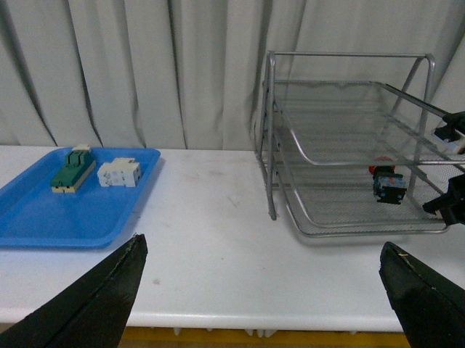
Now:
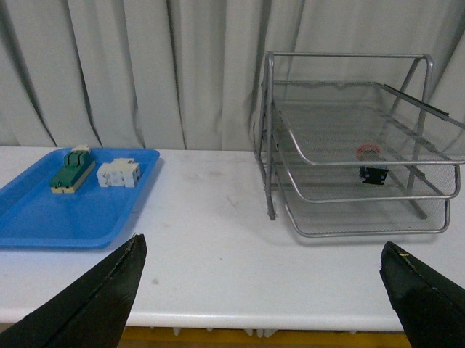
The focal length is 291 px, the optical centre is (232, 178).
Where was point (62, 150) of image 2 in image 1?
[63, 149]
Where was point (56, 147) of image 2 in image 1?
[56, 146]
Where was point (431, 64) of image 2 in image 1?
[433, 63]
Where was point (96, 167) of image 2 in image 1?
[97, 167]
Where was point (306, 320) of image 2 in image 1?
[307, 320]
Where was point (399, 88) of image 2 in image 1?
[400, 88]
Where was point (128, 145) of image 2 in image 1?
[129, 144]
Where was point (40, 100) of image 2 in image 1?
[40, 99]
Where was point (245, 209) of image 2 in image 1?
[246, 209]
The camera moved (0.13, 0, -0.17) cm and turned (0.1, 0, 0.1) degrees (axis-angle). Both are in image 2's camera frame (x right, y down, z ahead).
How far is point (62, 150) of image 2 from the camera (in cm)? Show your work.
In image 1: (63, 149)
Lens distortion: small
Corrected for the turn = (63, 149) rotated by (-0.1, 0, -0.1) degrees = (63, 150)
Disparity in x = 63 - 62 = 1 px, too small to triangulate
Depth ≈ 67.9 cm
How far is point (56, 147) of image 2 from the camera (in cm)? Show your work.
In image 1: (56, 146)
Lens distortion: small
Corrected for the turn = (56, 146) rotated by (-0.1, 0, -0.1) degrees = (56, 147)
Disparity in x = 56 - 56 = 0 px, too small to triangulate
Depth ≈ 73.4 cm
